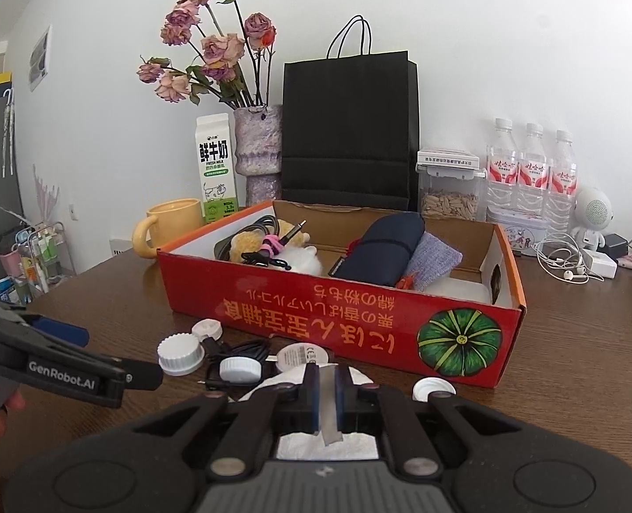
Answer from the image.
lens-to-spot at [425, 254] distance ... 309 mm
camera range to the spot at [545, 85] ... 449 mm
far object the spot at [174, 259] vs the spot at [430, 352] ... The spot at [174, 259]
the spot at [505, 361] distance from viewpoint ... 193 mm
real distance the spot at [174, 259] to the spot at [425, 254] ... 243 mm
